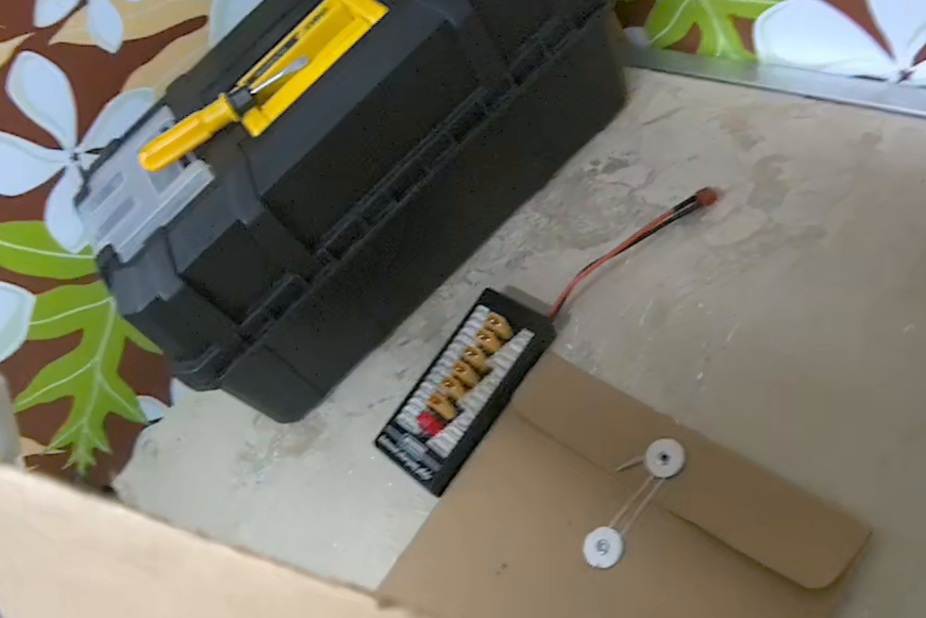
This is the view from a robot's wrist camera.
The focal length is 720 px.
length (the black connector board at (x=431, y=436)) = 0.139 m.
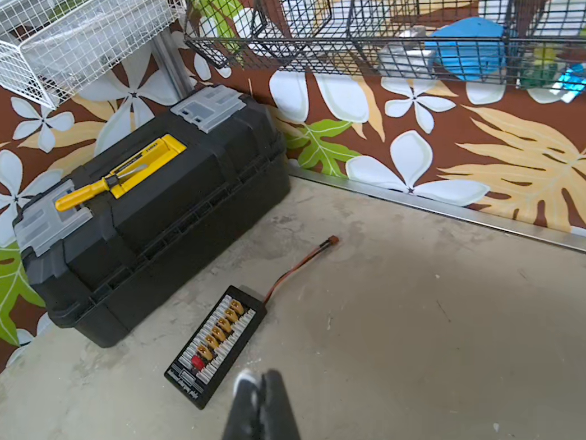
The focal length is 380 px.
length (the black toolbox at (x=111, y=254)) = 0.389 m.
